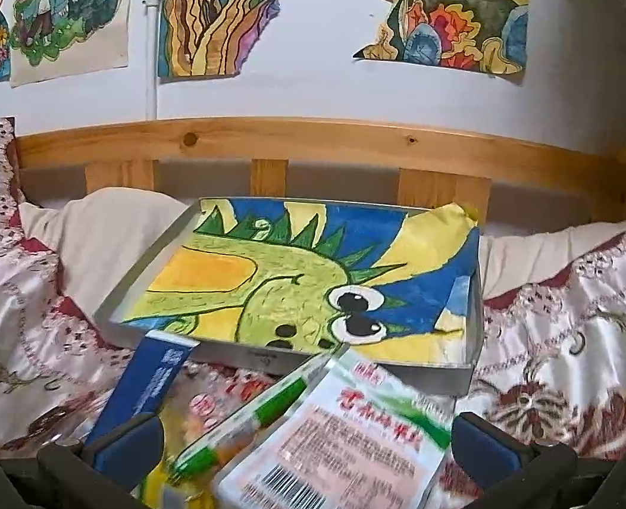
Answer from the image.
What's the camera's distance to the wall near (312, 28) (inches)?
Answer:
22.2 inches
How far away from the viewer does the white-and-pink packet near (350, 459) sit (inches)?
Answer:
8.9 inches
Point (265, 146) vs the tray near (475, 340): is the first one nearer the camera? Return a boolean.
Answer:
false
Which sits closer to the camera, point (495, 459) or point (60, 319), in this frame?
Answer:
point (495, 459)
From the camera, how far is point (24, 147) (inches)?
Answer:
23.7 inches
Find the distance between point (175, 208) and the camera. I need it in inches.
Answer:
22.6 inches
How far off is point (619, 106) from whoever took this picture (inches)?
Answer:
20.3 inches
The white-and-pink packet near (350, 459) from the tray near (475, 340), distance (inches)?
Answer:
6.6 inches
